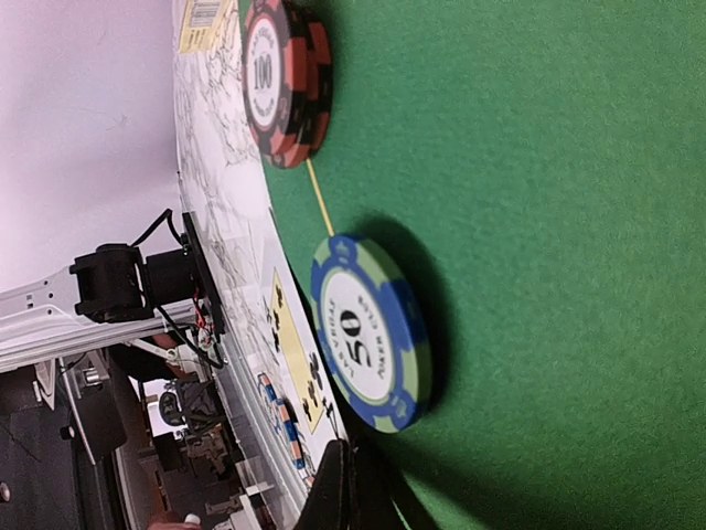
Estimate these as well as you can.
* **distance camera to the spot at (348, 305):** 71 mm
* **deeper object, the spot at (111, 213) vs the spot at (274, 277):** the spot at (111, 213)
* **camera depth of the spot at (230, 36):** 144 mm
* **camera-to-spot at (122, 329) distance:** 640 mm
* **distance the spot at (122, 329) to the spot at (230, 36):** 662 mm
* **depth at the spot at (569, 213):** 34 mm
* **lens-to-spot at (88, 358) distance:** 789 mm
